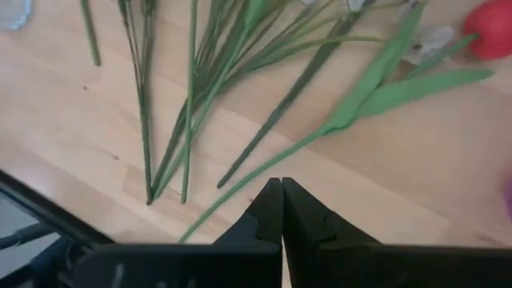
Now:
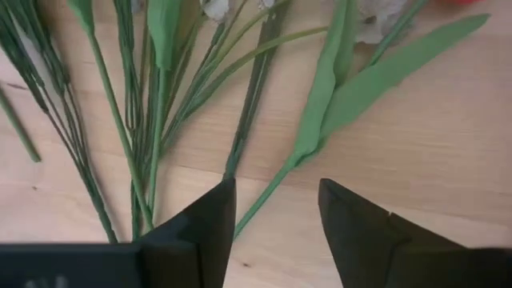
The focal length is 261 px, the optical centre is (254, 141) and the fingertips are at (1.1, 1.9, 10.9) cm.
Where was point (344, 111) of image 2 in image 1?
[373, 105]
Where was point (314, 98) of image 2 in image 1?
[357, 88]
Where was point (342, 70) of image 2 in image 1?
[385, 75]
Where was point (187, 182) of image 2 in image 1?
[228, 122]
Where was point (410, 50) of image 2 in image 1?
[437, 78]
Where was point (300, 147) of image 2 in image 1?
[332, 121]
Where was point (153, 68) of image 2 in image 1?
[238, 22]
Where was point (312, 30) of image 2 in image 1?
[373, 39]
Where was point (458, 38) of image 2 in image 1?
[469, 81]
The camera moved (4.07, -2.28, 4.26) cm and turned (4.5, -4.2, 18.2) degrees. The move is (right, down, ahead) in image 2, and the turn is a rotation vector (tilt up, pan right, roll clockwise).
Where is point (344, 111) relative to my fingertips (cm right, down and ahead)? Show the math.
Match in image 1: (373, 105)
Lens distortion: small
Without the rotation = (373, 105) rotated by (-4.5, 4.2, -18.2) degrees = (380, 85)
Disparity in x = 380 − 344 = 36 px
Pixels from centre = 380 − 254 = 126 px
Depth = (focal length × move right − pixels from centre × move ahead) / disparity = (261 × 4.07 − 126 × 4.26) / 36 = (1062.27 − 536.76) / 36 = 525.51 / 36 = 14.6 cm
Right of the camera = (x − centre x) × depth / focal length = (344 − 254) × 14.6 / 261 = 5.0 cm
Down from the camera = (y − centre y) × depth / focal length = (111 − 141) × 14.6 / 261 = -1.7 cm
Offset = (right, down, depth) − fingertips = (5.0, -1.7, 14.6) − (1.1, 1.9, 10.9) = (3.9, -3.6, 3.7) cm
Between the fingers? no
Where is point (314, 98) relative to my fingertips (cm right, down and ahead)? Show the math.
Match in image 1: (357, 88)
Lens distortion: small
Without the rotation = (357, 88) rotated by (-4.5, 4.2, -18.2) degrees = (358, 75)
Disparity in x = 358 − 314 = 44 px
Pixels from centre = 358 − 254 = 104 px
Depth = (focal length × move right − pixels from centre × move ahead) / disparity = (261 × 4.07 − 104 × 4.26) / 44 = (1062.27 − 443.04) / 44 = 619.23 / 44 = 14.1 cm
Right of the camera = (x − centre x) × depth / focal length = (314 − 254) × 14.1 / 261 = 3.2 cm
Down from the camera = (y − centre y) × depth / focal length = (98 − 141) × 14.1 / 261 = -2.3 cm
Offset = (right, down, depth) − fingertips = (3.2, -2.3, 14.1) − (1.1, 1.9, 10.9) = (2.1, -4.2, 3.2) cm
Between the fingers? no
